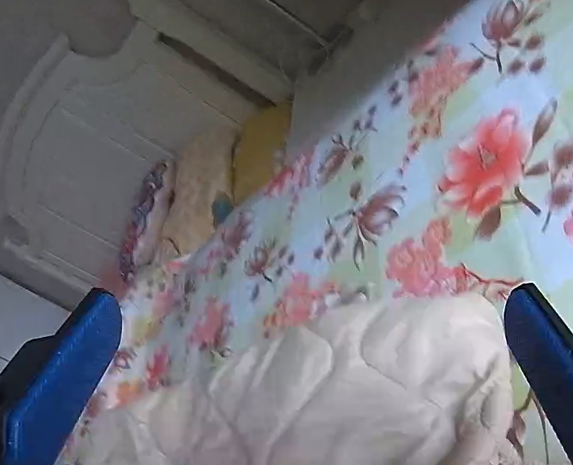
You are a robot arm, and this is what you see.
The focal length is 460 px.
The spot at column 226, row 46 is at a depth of 1102 mm.
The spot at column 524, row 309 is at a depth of 96 mm.
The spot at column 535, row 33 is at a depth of 279 mm.
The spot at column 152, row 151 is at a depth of 1400 mm.
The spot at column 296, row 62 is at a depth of 1161 mm.
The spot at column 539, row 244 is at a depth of 223 mm.
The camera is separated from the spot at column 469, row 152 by 298 mm.
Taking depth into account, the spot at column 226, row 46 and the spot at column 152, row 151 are 459 mm apart.
